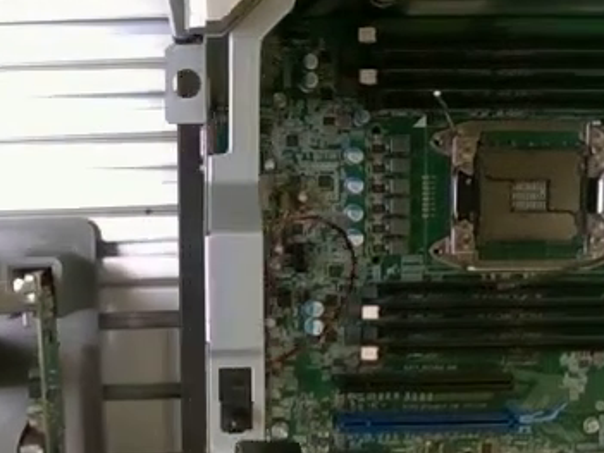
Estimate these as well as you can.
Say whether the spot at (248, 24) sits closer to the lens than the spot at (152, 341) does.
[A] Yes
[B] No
A
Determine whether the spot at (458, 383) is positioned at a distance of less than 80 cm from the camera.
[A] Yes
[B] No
A
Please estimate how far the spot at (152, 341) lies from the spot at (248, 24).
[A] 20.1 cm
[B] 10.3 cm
A
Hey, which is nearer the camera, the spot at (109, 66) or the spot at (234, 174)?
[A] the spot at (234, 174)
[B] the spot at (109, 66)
A
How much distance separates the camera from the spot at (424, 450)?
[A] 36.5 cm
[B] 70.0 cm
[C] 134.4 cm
A
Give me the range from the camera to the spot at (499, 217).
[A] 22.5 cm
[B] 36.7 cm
B
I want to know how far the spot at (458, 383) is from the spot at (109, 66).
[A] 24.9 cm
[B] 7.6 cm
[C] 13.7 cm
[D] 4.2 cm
A
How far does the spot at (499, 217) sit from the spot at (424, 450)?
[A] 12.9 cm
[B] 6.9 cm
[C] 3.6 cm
A
